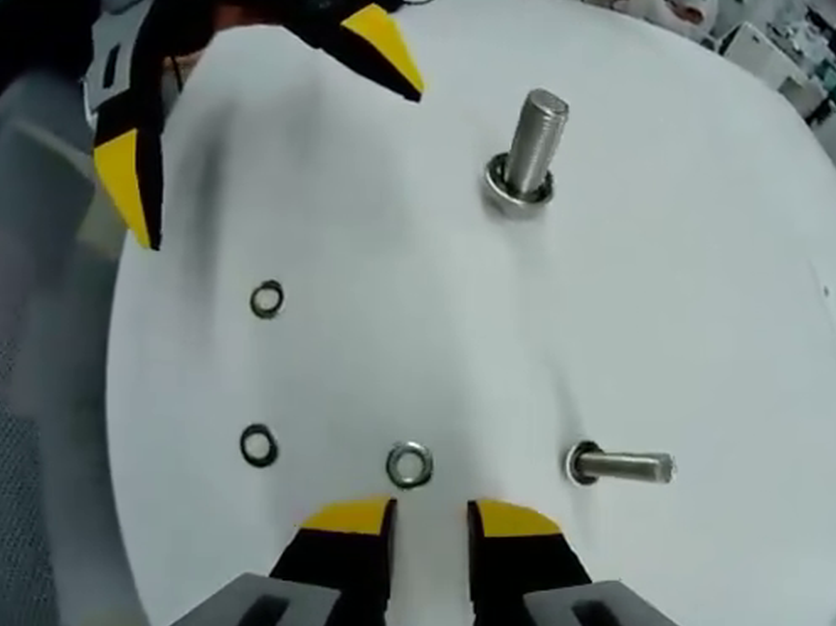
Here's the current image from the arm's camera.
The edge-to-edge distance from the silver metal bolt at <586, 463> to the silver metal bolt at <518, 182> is 4.1in.
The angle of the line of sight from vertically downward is 21°.
